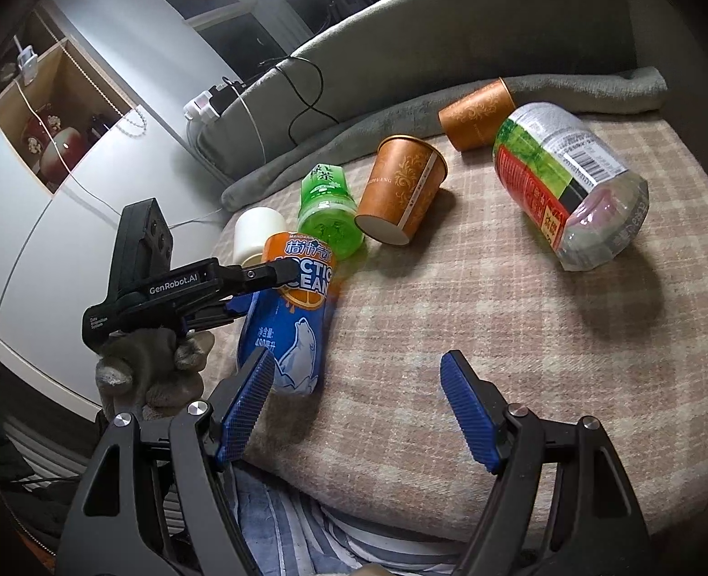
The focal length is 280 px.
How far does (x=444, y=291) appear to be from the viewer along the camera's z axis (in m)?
0.196

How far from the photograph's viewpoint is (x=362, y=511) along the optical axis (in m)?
0.142

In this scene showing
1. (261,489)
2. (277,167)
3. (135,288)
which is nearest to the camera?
(135,288)

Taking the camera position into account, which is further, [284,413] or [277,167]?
[277,167]

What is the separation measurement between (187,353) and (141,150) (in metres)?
0.565

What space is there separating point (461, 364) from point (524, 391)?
0.221ft

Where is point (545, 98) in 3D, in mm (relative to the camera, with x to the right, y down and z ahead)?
(211, -207, 200)

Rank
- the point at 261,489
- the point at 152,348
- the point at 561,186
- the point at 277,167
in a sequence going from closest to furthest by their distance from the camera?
the point at 561,186 < the point at 152,348 < the point at 261,489 < the point at 277,167

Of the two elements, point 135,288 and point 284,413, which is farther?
point 284,413

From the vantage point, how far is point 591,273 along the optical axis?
0.438 ft

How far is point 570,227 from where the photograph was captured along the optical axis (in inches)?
4.12

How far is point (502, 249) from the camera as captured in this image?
0.187m

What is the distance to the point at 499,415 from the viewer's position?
7.1 cm

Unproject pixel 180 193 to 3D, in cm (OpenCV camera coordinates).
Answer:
(-40.3, -21.5, 53.3)

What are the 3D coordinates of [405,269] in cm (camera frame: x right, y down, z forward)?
(4.3, -1.5, 23.1)

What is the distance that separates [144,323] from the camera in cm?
14.4

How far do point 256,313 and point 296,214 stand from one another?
0.241 meters

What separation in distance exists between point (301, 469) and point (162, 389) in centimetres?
11.7

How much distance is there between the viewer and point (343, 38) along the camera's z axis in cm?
25.9

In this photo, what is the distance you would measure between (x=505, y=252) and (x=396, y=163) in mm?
113

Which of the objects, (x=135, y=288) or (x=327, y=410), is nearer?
(x=135, y=288)

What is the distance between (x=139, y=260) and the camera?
0.152 meters

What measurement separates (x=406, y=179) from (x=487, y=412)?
0.187m
